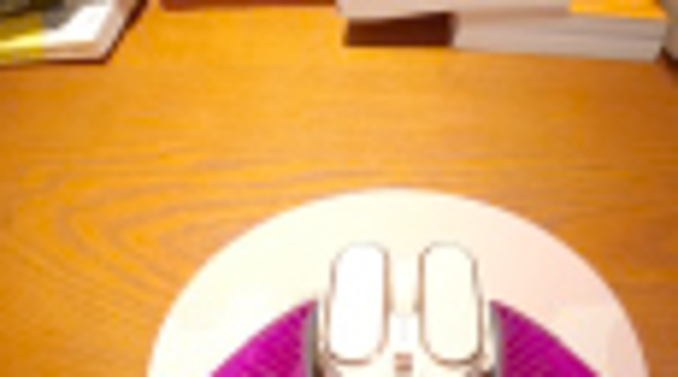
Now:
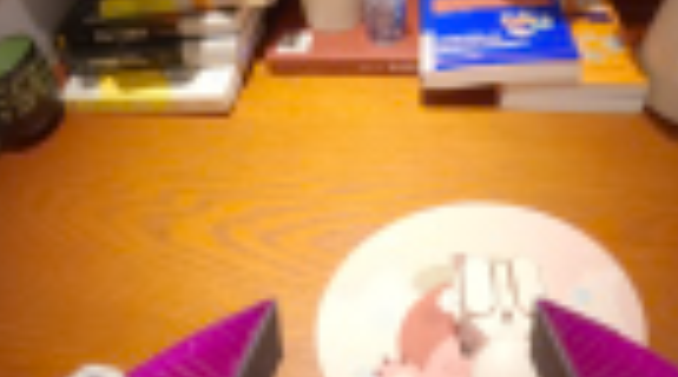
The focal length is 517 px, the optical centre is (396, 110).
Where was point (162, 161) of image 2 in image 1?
[25, 125]
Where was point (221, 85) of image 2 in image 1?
[95, 25]
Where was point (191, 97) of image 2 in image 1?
[64, 42]
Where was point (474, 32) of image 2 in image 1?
out of view
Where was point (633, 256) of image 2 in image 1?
[640, 279]
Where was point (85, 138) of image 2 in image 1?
out of view
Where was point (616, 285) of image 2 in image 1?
[609, 329]
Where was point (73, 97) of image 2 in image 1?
out of view
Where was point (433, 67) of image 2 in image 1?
out of view
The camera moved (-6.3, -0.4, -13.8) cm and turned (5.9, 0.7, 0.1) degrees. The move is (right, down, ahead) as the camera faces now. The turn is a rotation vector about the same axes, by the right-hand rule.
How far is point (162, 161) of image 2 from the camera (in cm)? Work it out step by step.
Match in image 1: (25, 125)
Lens distortion: too large to triangulate
Estimated depth ~ 44.4 cm
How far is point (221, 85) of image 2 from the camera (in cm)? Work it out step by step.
Match in image 1: (95, 25)
Lens distortion: too large to triangulate
Estimated depth ~ 48.0 cm
